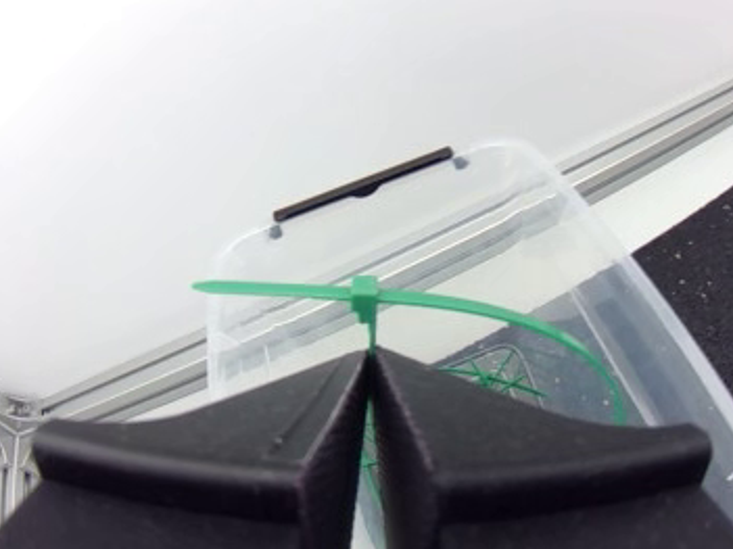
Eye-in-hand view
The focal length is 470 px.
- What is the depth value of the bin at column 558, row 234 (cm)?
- 22.0 cm
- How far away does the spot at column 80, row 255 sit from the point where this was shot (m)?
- 0.349 m
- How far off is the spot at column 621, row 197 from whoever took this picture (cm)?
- 44.2 cm
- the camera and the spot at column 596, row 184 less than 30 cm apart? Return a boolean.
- false
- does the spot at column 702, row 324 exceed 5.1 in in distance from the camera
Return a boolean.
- true
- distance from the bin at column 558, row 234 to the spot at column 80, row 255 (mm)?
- 361 mm
